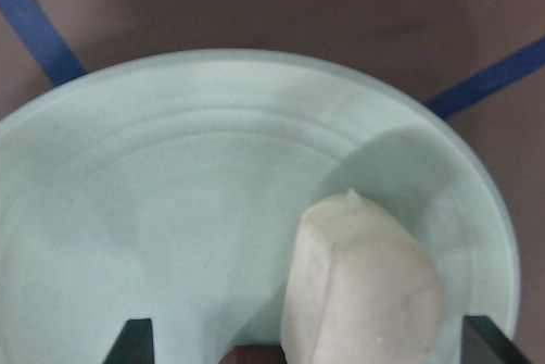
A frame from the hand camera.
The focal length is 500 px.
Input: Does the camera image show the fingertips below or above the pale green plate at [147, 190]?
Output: below
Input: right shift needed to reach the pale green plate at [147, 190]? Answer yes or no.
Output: no
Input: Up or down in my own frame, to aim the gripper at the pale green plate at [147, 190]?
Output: up
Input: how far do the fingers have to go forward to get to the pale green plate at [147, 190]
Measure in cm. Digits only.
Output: 0.5
